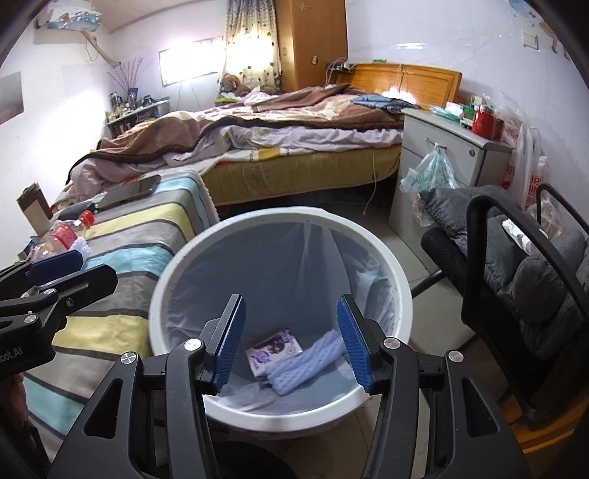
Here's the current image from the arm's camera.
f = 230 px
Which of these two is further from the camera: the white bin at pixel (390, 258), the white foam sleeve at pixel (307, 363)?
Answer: The white foam sleeve
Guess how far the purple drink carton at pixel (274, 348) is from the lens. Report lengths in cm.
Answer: Around 27.4 centimeters
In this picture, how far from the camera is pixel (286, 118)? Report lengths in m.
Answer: Around 1.017 meters
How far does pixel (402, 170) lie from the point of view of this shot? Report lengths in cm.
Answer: Around 81.9 centimeters
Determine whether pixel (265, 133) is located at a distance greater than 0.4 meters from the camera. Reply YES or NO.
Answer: YES
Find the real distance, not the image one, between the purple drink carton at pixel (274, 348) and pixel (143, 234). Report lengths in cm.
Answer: Around 23.3 centimeters
